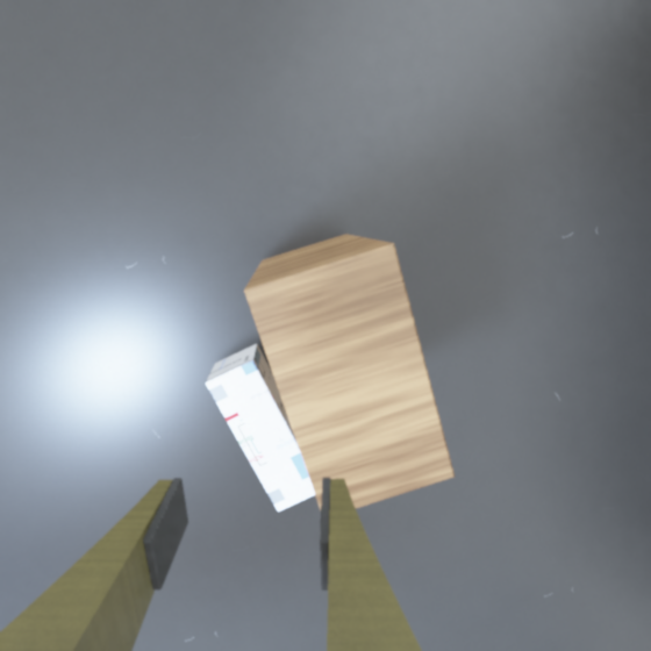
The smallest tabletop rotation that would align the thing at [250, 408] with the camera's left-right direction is 65°.
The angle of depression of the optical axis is 77°.
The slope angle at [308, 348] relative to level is 0°.
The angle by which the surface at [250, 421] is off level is 0°.
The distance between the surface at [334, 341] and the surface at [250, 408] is 14.1 cm.
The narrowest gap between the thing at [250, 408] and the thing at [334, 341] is 1.6 cm.
